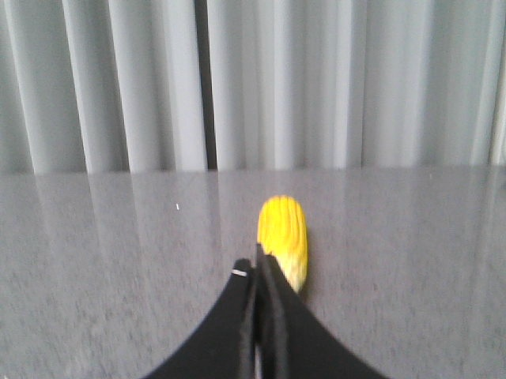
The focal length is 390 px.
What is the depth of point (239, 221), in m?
0.514
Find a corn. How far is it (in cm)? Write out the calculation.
Pixel: (281, 237)
Edge pixels: (259, 243), (307, 243)
Size in pixels = 307 - 259 = 48 px
True size ~ 4.4 cm
Depth = focal length * true size / size in pixels = 390 * 4.4 / 48 = 35.8 cm
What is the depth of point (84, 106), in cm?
73.7
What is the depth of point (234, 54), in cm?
70.4
